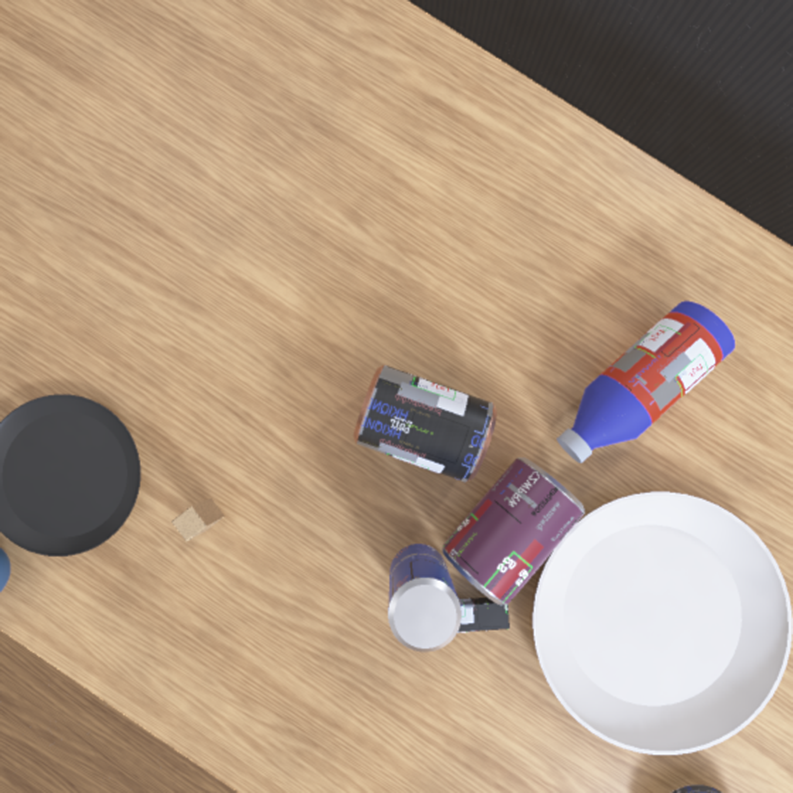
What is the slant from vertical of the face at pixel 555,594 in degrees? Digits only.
60
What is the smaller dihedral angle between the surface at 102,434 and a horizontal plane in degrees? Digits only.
1
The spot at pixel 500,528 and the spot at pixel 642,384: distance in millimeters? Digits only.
171
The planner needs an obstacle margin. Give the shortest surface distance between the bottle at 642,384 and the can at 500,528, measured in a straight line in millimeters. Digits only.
29
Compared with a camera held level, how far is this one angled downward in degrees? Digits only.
87
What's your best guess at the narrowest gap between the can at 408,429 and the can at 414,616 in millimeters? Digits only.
68
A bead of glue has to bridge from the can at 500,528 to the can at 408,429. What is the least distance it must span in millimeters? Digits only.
19
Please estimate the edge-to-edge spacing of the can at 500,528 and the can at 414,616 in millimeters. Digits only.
5
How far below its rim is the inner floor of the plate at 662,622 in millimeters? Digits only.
22
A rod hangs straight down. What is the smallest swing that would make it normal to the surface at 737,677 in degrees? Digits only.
30
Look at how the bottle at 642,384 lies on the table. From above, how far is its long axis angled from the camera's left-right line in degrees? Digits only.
42
